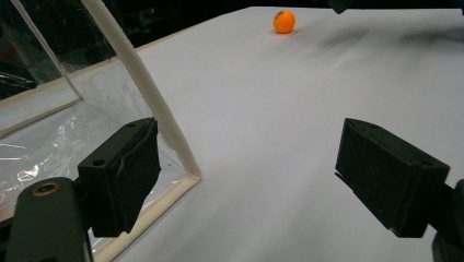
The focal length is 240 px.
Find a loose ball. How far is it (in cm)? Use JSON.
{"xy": [283, 21], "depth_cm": 42.9}
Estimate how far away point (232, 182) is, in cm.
18.3
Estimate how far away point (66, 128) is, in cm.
27.3
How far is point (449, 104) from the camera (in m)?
0.230
